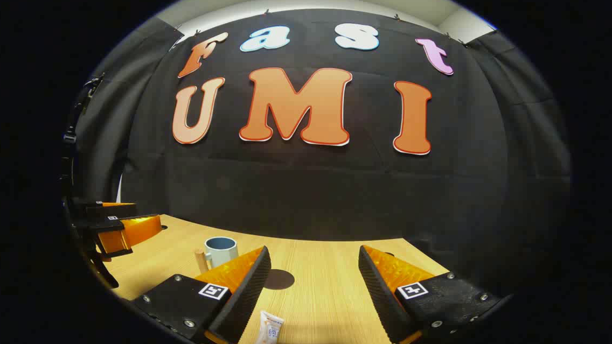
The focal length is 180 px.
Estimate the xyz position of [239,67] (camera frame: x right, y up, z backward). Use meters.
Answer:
(-0.270, 0.472, -0.532)

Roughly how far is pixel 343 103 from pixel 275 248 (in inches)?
21.61

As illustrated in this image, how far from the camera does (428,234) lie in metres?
0.508

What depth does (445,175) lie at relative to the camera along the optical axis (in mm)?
471

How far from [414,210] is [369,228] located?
180mm

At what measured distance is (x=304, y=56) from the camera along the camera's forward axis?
0.501m

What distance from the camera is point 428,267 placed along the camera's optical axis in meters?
0.320

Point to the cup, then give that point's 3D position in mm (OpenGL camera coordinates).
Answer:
(220, 251), at (-170, -175, -277)

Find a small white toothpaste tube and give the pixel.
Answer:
(268,335)

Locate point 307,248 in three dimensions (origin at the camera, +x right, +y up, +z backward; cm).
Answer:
(0.4, -26.8, -48.3)

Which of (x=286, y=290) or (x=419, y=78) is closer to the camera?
(x=286, y=290)

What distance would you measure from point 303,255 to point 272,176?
293 mm

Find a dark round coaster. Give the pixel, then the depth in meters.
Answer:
(279, 279), 0.316 meters

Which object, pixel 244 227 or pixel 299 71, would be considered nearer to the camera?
pixel 299 71

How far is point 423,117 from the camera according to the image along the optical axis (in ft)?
1.502

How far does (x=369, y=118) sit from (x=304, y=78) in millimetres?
263

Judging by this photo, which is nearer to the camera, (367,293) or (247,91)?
(367,293)

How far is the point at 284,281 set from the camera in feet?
1.014

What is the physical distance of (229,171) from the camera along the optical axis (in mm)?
558

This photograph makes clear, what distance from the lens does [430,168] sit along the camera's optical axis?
47.8 centimetres
